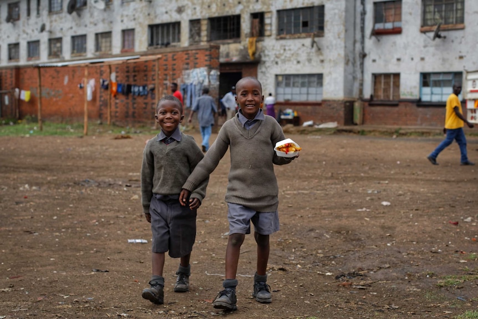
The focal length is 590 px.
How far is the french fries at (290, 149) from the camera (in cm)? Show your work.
Endpoints: (275, 147), (301, 148)
True size ~ 18.1 cm
Apparent size = sqrt((301 - 275)**2 + (148 - 147)**2) = 26 px
Depth = focal length * true size / apparent size = 590 * 18.1 / 26 = 410.7 cm
